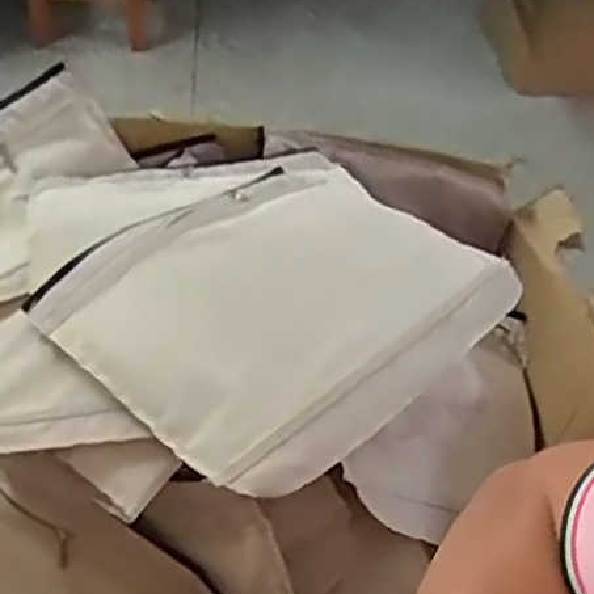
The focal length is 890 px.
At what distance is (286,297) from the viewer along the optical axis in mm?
641

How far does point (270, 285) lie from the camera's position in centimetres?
64.6

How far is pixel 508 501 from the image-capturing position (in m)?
0.382

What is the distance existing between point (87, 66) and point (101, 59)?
0.127ft

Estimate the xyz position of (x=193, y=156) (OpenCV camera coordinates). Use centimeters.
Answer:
(-10.4, -13.7, 90.0)

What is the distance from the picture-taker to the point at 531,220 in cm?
88.7

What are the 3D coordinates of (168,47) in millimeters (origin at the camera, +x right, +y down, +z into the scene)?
(-281, -534, 1992)

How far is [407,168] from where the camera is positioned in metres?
0.895

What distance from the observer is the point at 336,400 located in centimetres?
59.3

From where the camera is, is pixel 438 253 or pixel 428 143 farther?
pixel 428 143

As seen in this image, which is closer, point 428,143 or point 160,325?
point 160,325

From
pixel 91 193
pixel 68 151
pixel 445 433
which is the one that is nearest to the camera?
pixel 445 433

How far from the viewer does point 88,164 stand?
883mm

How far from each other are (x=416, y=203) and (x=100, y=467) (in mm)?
462

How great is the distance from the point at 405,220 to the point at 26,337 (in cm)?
30.4

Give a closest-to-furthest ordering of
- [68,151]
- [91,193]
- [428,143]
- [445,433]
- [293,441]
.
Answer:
[293,441] → [445,433] → [91,193] → [68,151] → [428,143]

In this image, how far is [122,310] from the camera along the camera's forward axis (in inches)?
24.70

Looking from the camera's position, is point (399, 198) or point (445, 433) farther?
point (399, 198)

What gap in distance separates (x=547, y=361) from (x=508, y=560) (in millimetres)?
577

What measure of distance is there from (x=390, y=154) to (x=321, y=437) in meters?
0.400

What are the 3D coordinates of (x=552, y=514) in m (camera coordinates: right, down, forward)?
(0.106, 0.091, 0.369)

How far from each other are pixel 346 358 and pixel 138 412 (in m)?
0.148

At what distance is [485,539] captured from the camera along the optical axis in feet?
1.205
